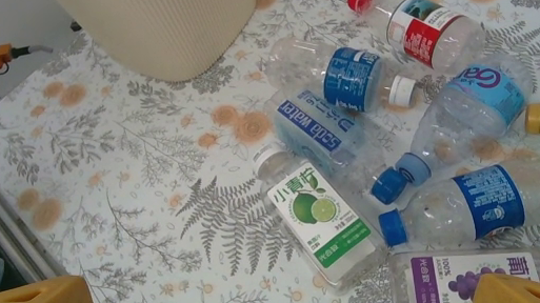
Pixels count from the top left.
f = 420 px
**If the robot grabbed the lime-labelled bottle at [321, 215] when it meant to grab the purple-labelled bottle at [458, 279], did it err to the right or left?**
Left.

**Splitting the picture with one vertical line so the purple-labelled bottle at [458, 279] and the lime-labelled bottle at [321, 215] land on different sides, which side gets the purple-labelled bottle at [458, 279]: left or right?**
Right.

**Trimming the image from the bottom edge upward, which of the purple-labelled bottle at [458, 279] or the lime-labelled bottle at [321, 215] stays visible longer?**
The lime-labelled bottle.

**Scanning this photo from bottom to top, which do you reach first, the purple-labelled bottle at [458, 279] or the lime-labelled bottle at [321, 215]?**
The purple-labelled bottle.

